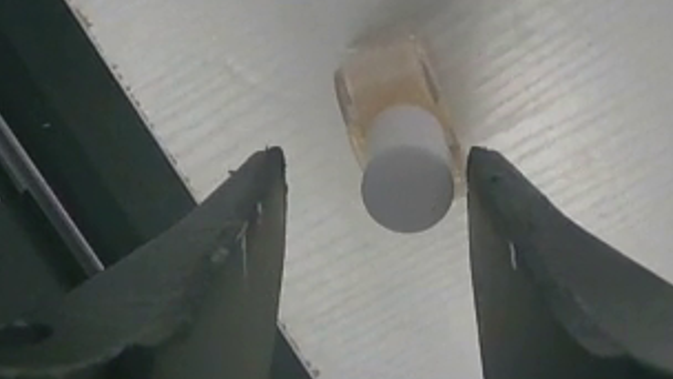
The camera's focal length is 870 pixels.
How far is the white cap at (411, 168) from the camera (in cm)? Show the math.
Actual size ~ 1.4 cm
Edge pixels: (366, 168), (450, 168)
Size in pixels = 450 - 366 = 84 px
Depth = focal length * actual size / size in pixels = 870 * 1.4 / 84 = 14.5 cm
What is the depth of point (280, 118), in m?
0.210
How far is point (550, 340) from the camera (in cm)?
7.8
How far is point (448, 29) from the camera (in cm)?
20.6
